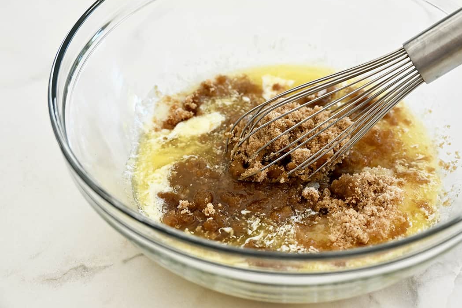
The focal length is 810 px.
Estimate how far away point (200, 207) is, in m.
0.387
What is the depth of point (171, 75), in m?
0.465
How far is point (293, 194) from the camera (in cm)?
39.6
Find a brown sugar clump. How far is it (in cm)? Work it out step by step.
Position in the image: (297, 157)
Opposite edges: (231, 164), (351, 122)
Size in the image = sqrt((351 - 231)^2 + (164 - 122)^2) = 127 px
Real size ≈ 6.3 cm
Distance from the camera = focal length * real size / size in the image = 810 * 6.3 / 127 = 40.2 cm
